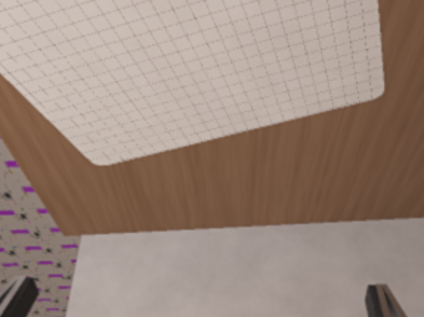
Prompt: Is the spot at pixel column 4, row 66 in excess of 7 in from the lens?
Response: yes

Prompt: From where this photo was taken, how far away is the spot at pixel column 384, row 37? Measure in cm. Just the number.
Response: 35.3

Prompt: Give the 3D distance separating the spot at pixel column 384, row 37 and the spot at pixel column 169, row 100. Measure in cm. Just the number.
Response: 20.2

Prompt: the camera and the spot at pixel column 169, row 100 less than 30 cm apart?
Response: no

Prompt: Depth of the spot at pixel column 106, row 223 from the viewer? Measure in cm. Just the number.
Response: 59.4

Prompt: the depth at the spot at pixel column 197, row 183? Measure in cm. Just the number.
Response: 52.4

